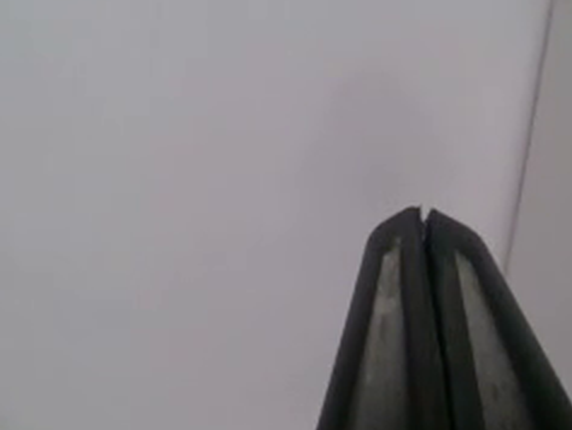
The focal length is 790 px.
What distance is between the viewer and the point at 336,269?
0.598 meters

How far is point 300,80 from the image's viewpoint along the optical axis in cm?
51.4

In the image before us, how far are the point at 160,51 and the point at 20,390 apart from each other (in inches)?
13.37

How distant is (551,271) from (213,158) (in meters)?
0.237

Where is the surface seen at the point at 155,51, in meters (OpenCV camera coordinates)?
(-0.081, -0.100, 0.506)

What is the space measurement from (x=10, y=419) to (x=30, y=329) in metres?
0.114

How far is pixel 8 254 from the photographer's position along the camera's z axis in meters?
0.596

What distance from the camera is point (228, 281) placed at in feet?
1.996

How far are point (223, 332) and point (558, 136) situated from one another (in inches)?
12.34

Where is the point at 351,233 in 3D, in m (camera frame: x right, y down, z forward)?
(0.048, 0.014, 0.579)

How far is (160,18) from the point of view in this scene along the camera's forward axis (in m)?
0.493

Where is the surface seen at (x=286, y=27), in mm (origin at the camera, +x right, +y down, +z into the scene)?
(0, -115, 495)

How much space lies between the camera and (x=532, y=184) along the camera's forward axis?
51.4cm

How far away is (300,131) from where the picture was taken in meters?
0.535

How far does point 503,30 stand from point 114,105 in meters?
0.254

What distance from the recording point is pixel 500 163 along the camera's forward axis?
542mm

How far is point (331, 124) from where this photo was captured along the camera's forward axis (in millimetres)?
531

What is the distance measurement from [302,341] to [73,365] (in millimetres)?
192
